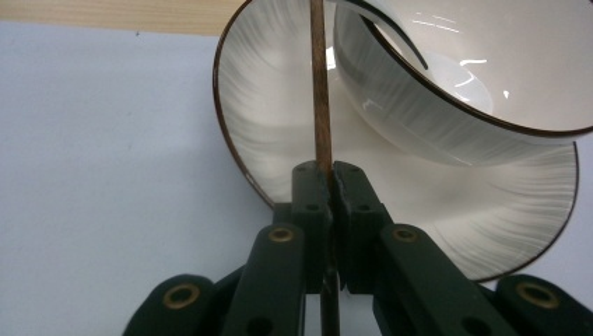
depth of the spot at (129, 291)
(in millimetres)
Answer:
Estimated at 114 millimetres.
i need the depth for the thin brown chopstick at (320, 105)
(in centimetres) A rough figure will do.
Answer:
About 12 centimetres.
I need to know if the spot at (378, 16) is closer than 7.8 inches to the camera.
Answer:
yep
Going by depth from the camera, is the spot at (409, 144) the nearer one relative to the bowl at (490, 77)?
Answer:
yep
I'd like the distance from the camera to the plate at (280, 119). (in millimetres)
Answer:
That's 147 millimetres.
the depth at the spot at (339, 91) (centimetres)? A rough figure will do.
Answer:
16 centimetres from the camera.
